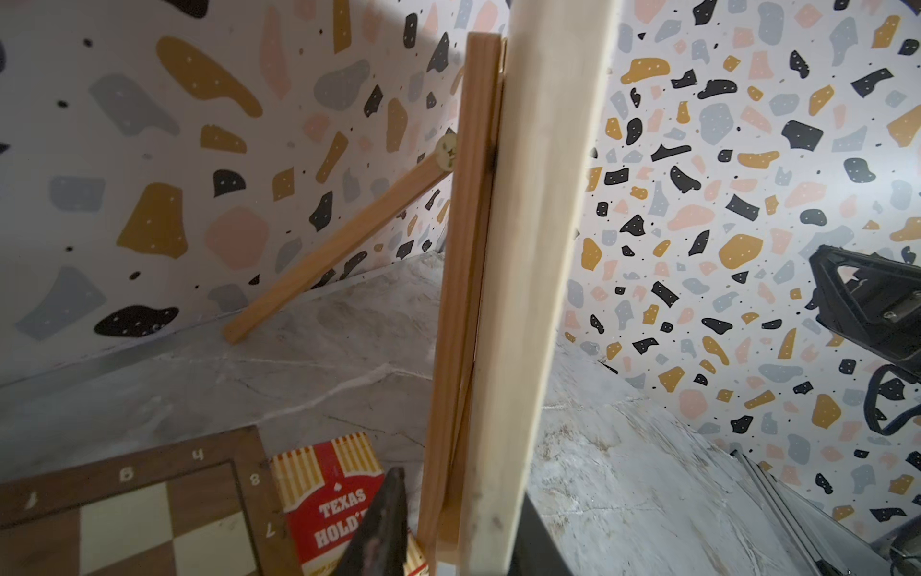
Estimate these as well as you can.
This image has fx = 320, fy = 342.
How much up-down offset separates the chessboard seen at (125, 523) from the TCP's approach line in the tool frame? Use centimetres. A rough figure will do. Write numbers in words.
Answer:
Down by five centimetres
Where does the chessboard seen at (125, 523) sit, left or right, with respect to the gripper?
Answer:
Left
